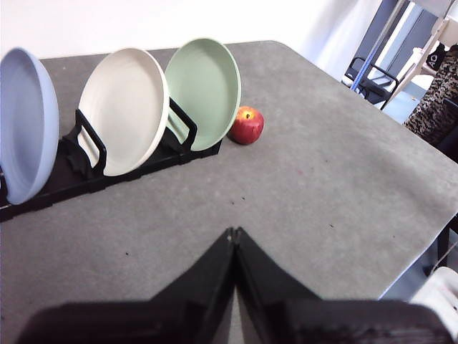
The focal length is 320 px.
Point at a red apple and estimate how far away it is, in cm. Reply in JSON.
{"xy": [245, 130], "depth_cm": 64.5}
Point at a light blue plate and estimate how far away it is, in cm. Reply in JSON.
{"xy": [29, 115], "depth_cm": 43.9}
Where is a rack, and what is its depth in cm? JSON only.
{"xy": [74, 178], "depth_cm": 49.9}
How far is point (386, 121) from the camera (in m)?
0.931
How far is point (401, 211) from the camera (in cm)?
66.6
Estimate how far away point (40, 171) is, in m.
0.370
